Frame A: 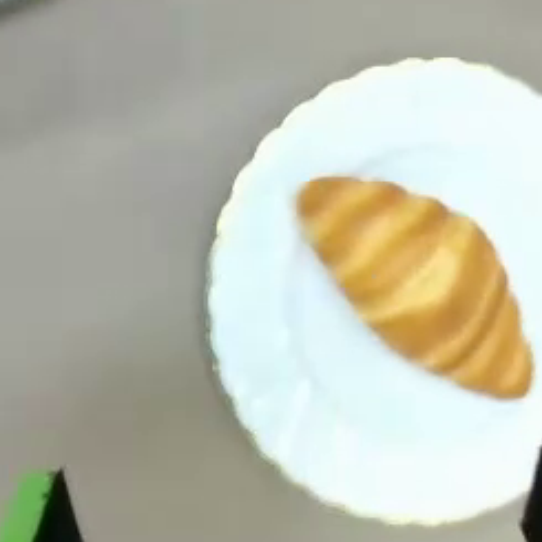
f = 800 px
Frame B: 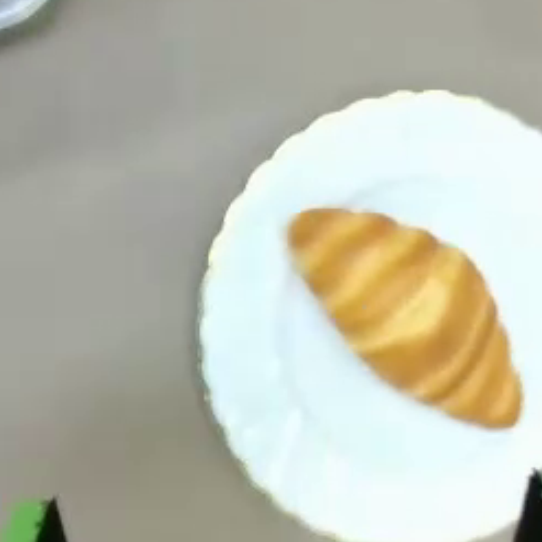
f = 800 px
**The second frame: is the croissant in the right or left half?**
Right.

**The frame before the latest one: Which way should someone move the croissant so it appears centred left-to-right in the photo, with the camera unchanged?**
Left.

